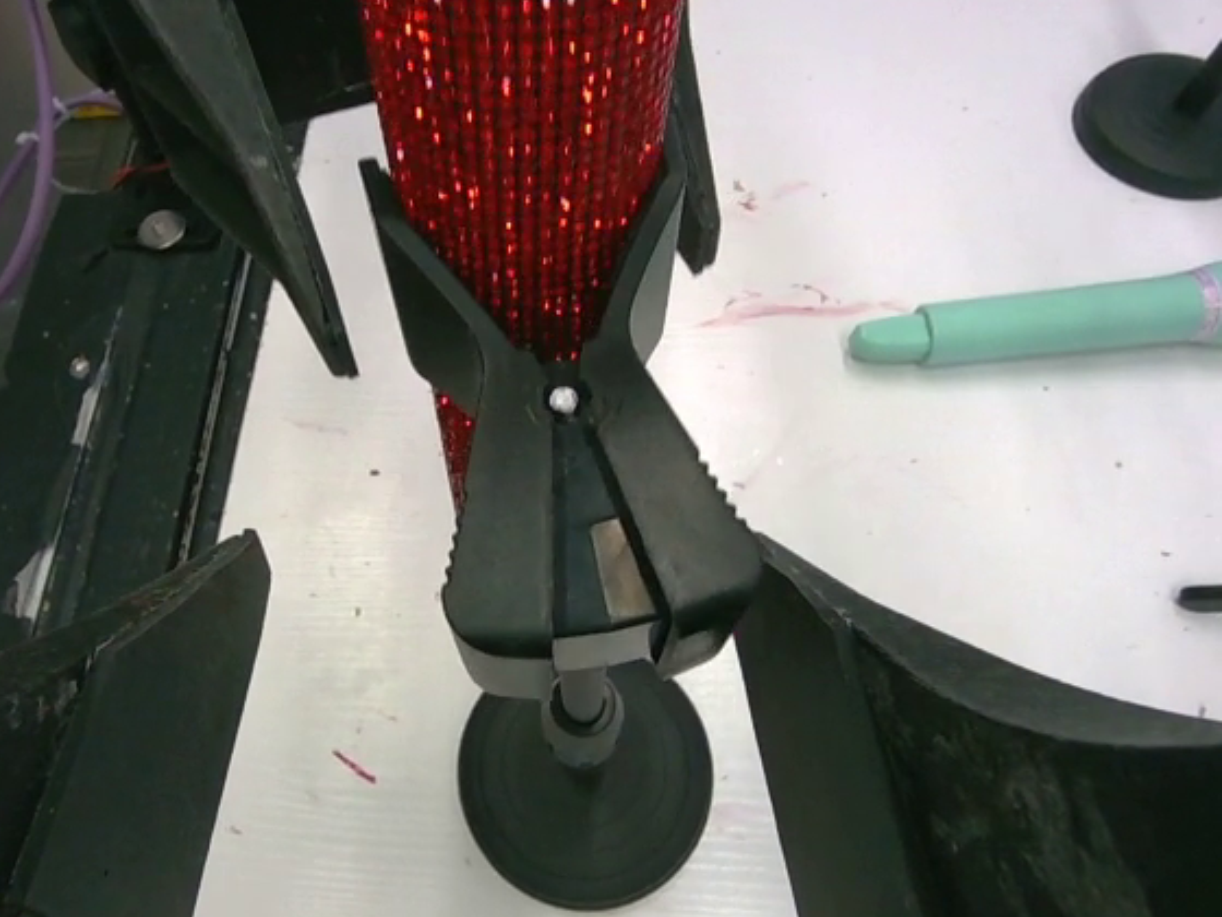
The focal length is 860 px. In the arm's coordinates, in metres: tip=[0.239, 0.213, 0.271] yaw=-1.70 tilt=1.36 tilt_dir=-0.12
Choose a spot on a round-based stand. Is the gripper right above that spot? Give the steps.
Round-based stand: at (590, 841)
Spot straight below the gripper: (494, 556)
Error right in the picture ≈ 0.020 m
Error up in the picture ≈ -0.032 m
Picture right, in the arm's axes = (cos(yaw), sin(yaw)) = (cos(-1.70), sin(-1.70)) = (-0.129, -0.992)
Picture up, in the arm's axes = (-sin(yaw), cos(yaw)) = (0.992, -0.129)
Move = error right * picture right + error up * picture up = 0.020 * (-0.129, -0.992) + (-0.032) * (0.992, -0.129) = (-0.034, -0.016) m
Target = tip + move = (0.239, 0.213) + (-0.034, -0.016) = (0.205, 0.197) m
Distance to move = sqrt((-0.034)^2 + (-0.016)^2) = 0.038 m
Lined up (within 0.02 m)? 0.038 >= 0.02, so no
